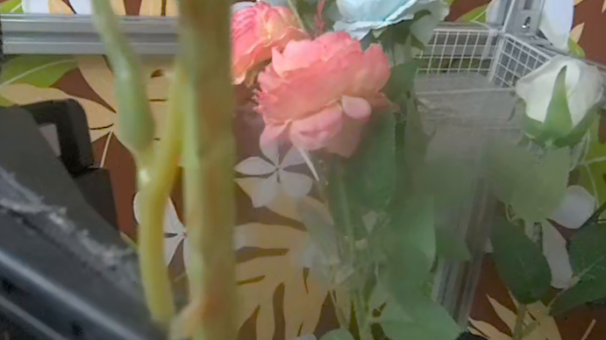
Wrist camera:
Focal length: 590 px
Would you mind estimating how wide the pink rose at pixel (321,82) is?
0.067 meters
